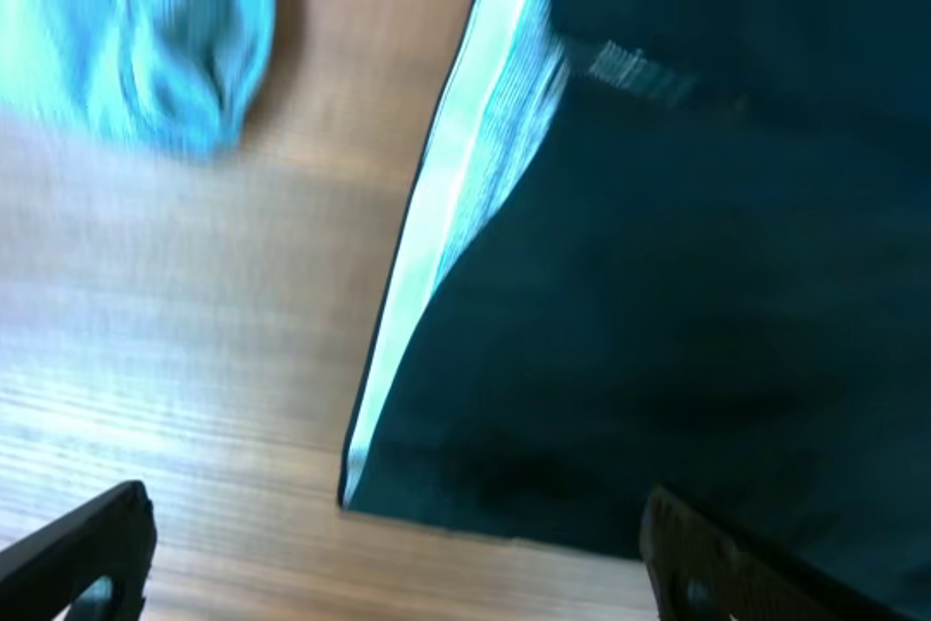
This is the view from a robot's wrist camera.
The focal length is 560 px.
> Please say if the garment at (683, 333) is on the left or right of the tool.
Right.
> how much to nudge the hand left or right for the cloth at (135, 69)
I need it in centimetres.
Left: 8.9 centimetres.
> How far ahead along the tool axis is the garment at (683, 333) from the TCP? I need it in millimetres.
164 millimetres.
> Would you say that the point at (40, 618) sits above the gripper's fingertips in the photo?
No.
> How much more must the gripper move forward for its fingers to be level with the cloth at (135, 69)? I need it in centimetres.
13.3 centimetres.
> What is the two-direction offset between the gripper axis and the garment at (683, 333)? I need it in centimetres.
Right: 13.5 centimetres; down: 5.4 centimetres.
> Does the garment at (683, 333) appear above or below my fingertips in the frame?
Above.
